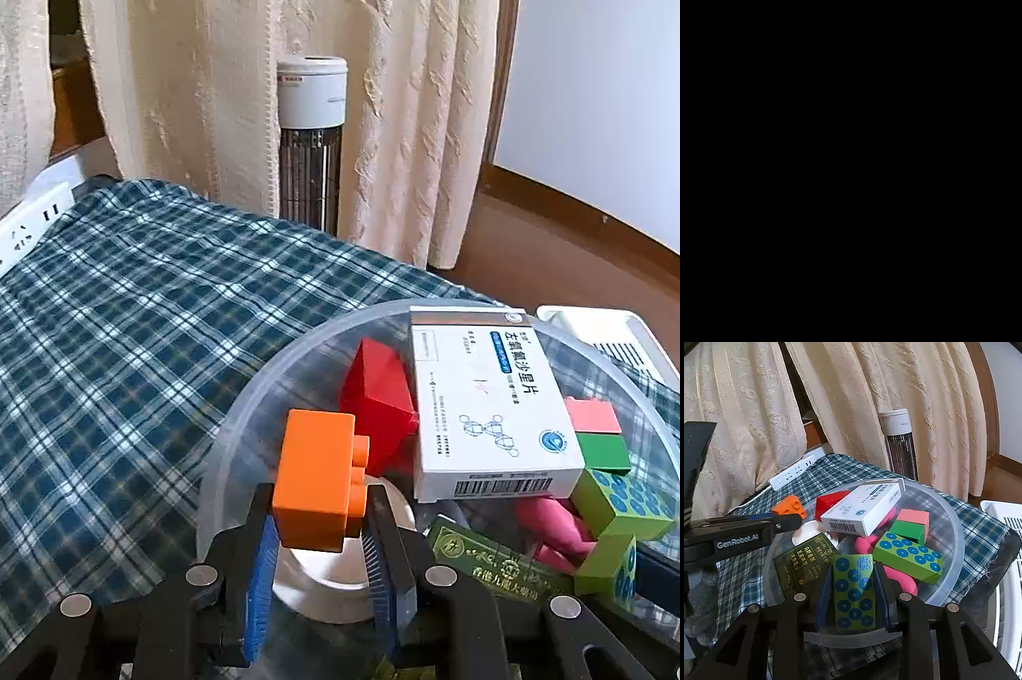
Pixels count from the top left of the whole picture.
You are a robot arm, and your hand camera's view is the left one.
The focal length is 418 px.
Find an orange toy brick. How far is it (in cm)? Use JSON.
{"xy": [319, 478], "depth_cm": 10.5}
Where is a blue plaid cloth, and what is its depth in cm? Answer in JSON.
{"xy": [12, 403], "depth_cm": 20.8}
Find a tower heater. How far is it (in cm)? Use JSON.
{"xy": [310, 138], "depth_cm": 50.7}
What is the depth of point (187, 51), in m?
0.34
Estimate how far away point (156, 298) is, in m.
0.26
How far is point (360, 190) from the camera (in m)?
0.78
